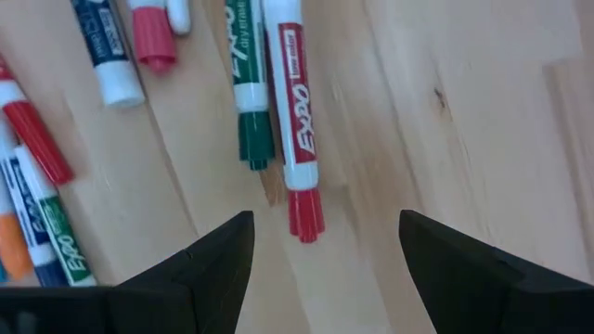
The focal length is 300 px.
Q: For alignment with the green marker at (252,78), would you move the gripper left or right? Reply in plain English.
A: To grasp the green marker at (252,78), the jaws have to slide left.
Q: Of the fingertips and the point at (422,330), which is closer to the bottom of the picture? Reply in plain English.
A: The point at (422,330) is closer to the bottom edge than the fingertips.
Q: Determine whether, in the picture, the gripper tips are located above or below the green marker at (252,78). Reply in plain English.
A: In the picture, the gripper tips are below the green marker at (252,78).
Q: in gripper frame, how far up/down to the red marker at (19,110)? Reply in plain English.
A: For the arm to point straight at the red marker at (19,110), its up/down shift in the gripper's own frame is 0.030 m up.
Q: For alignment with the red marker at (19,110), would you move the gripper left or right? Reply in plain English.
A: To grasp the red marker at (19,110), the jaws have to slide left.
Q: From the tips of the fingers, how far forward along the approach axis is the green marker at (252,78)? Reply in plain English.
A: The axial distance from the jaws to the green marker at (252,78) is 0.049 m.
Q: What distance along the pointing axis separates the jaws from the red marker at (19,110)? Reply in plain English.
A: The forward distance from the fingertips along the approach axis to the red marker at (19,110) is 0.058 m.
